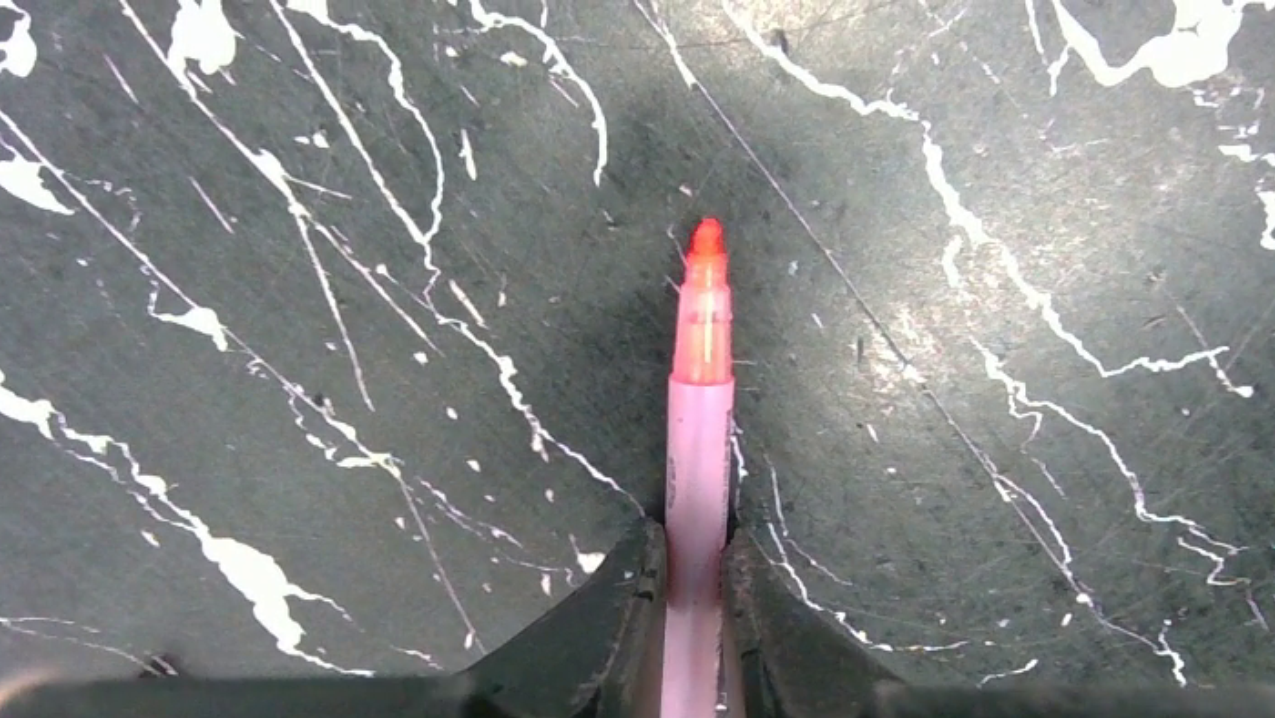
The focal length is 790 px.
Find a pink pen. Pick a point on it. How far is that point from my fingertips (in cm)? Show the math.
Where the fingertips would meet: pixel (692, 539), depth ≈ 14.9 cm
Pink pen: pixel (700, 390), depth ≈ 13.2 cm
Forward = object depth - fingertip depth = 13.2 - 14.9 = -1.7 cm
Right of the fingertips ≈ 0.2 cm
Down from the fingertips ≈ -2.7 cm
Straight-line distance = √(forward² + right² + down²) = √((-1.7)² + 0.2² + (-2.7)²) = 3.2 cm
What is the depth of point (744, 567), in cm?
11.7
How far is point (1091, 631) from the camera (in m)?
0.16
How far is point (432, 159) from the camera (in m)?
0.13
